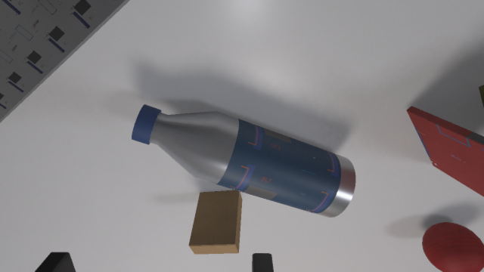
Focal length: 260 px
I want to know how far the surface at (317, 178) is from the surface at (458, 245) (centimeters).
around 21.5 cm
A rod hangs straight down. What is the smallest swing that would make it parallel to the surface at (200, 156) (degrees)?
around 56 deg
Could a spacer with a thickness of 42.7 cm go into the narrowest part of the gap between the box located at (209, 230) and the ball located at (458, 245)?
no
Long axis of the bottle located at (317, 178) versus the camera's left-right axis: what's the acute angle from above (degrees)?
around 23 deg
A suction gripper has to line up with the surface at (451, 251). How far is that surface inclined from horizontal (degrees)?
around 63 deg
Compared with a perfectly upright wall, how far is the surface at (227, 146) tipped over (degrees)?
around 38 deg
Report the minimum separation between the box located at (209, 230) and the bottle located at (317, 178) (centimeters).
around 5.4 cm
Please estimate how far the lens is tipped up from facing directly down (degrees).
around 42 deg
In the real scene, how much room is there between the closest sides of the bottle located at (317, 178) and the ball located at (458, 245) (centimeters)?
around 16.6 cm
